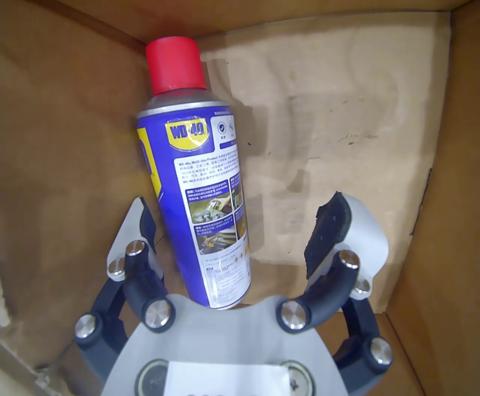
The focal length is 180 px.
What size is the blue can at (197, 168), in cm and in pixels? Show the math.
Real span ≈ 18.9 cm
Edges: (161, 39), (236, 303)
Span in pixels = √((236 − 161)² + (303 − 39)²) = 274 px
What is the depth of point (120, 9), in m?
0.079
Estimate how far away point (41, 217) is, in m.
0.065
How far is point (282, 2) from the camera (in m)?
0.091
